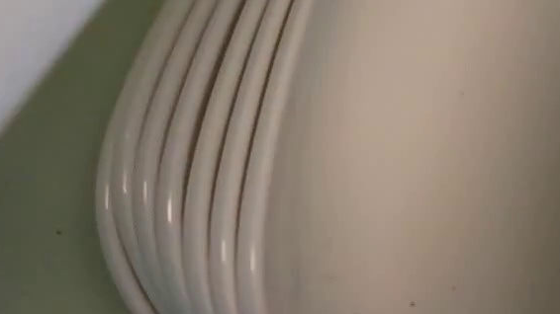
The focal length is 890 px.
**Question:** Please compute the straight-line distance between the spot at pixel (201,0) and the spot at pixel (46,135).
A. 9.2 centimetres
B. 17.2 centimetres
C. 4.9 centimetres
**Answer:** C. 4.9 centimetres

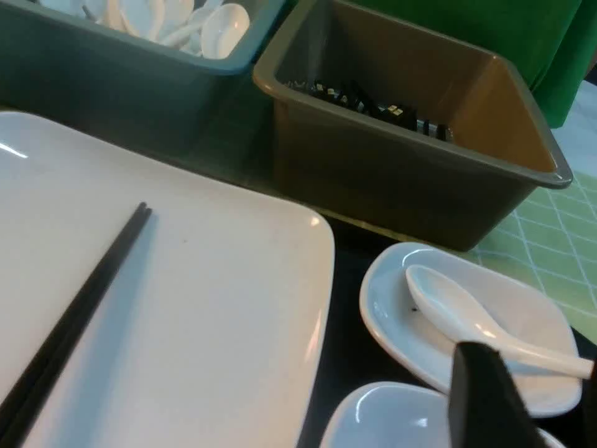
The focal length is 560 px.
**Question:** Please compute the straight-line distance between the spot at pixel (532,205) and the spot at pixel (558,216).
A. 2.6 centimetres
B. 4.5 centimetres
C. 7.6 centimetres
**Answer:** A. 2.6 centimetres

